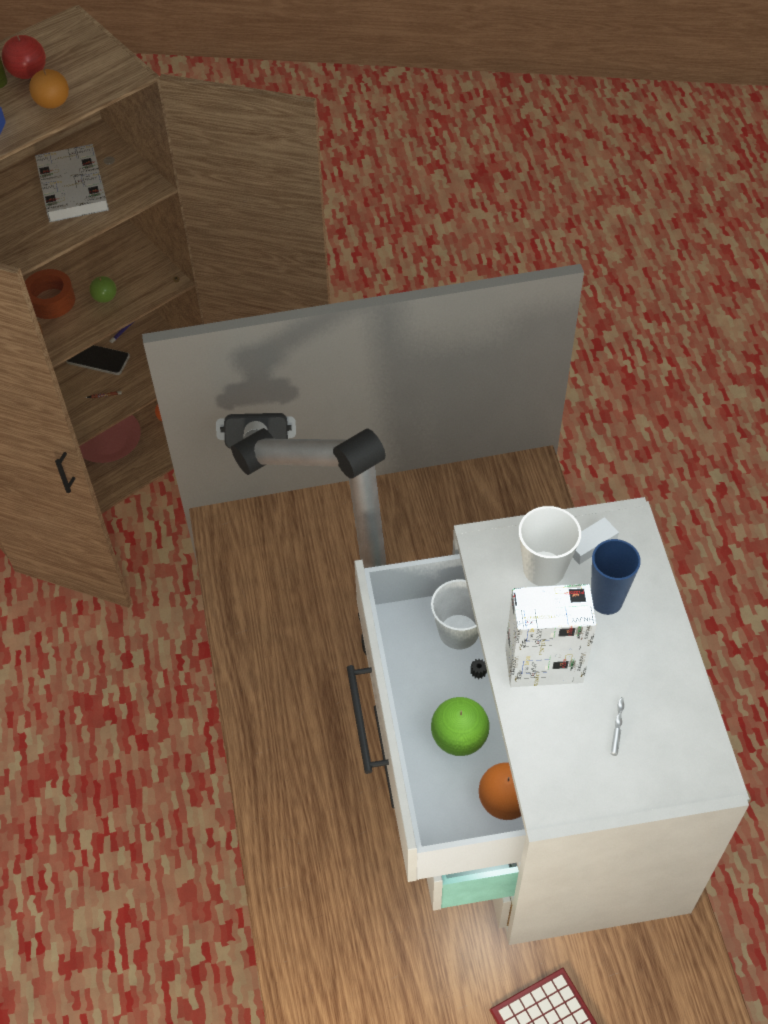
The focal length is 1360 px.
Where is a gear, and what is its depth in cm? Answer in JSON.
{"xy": [478, 668], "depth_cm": 201.6}
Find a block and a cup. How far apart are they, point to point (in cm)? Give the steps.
Block: at (594, 538), depth ≈ 197.3 cm
Cup: at (454, 615), depth ≈ 208.6 cm
Difference across the image ≈ 23.1 cm
Depth difference = 208.6 − 197.3 = 11.3 cm
Straight-line distance = √(difference across the image² + depth difference²) = √(23.1² + 11.3²) = 25.7 cm
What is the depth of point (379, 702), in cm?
190.1
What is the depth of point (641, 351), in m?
3.79
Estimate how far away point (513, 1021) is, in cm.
202.3
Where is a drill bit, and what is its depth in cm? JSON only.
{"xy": [617, 728], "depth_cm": 181.9}
